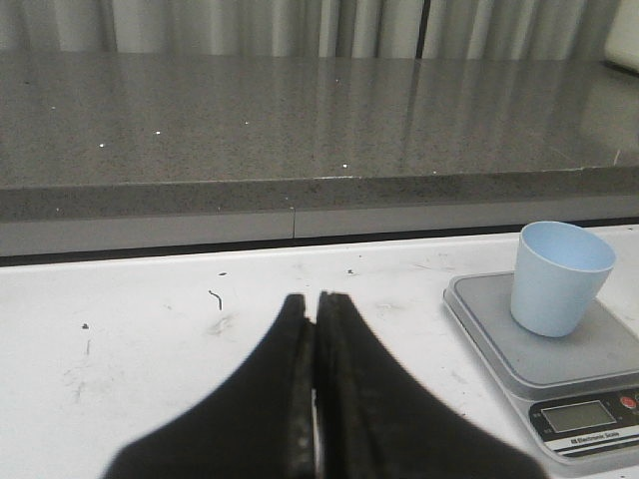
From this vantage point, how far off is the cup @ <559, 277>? Approximately 0.393 m.
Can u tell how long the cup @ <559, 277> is Approximately 0.101 m.
